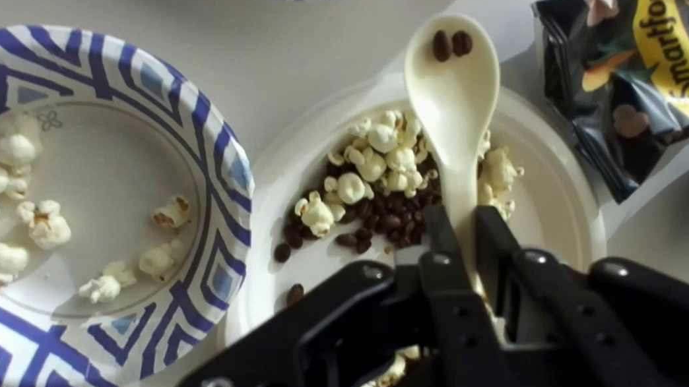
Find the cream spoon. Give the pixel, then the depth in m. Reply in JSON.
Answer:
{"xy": [451, 101], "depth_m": 0.174}

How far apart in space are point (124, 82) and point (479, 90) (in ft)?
0.475

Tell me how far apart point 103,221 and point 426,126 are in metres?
0.161

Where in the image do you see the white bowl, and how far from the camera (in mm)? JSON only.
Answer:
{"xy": [544, 206], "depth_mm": 279}

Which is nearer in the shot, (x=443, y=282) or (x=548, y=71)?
(x=443, y=282)

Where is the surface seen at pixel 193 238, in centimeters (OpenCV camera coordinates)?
(-7.3, 2.2, 24.1)

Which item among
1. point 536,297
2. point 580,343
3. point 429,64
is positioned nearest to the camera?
point 580,343

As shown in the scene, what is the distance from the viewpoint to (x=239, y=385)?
3.43 inches

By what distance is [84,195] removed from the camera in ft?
0.766

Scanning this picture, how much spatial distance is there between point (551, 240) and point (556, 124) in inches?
2.75

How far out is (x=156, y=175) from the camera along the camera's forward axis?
0.780 feet

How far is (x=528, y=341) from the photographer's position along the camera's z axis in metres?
0.115

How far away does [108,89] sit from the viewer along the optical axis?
214 mm

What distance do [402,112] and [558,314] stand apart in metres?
0.158

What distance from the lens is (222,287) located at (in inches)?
8.48

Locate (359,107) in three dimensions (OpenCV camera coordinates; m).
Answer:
(0.007, -0.041, 0.231)

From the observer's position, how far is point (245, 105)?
0.798ft

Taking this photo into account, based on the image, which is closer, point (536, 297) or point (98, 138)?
point (536, 297)

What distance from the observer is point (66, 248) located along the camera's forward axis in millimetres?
236
